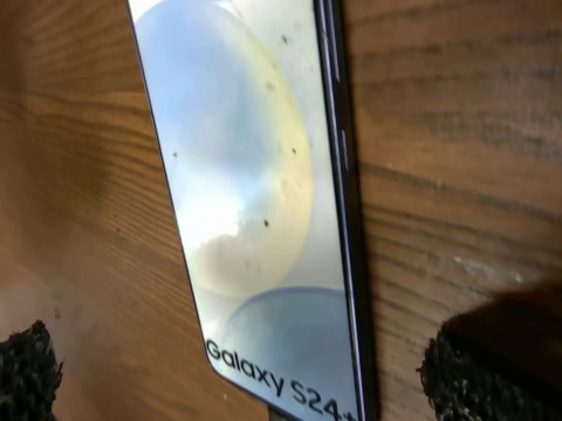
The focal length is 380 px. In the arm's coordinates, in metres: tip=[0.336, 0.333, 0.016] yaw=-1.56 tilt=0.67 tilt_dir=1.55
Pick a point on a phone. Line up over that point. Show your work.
Phone: at (241, 60)
Where the gripper would land: (306, 299)
Offset right in the image ≈ -0.024 m
Offset up in the image ≈ 0.066 m
Image right, in the arm's axes = (cos(yaw), sin(yaw)) = (cos(-1.56), sin(-1.56)) = (0.011, -1.000)
Image up, in the arm's axes = (-sin(yaw), cos(yaw)) = (1.000, 0.011)
Move = offset right × image right + offset up × image up = -0.024 × (0.011, -1.000) + 0.066 × (1.000, 0.011) = (0.066, 0.025) m
Target = tip + move = (0.336, 0.333) + (0.066, 0.025) = (0.402, 0.358) m
Distance to move = √(0.066² + 0.025²) = 0.071 m
Already lined up (within 0.02 m)? 0.071 ≥ 0.02, so no
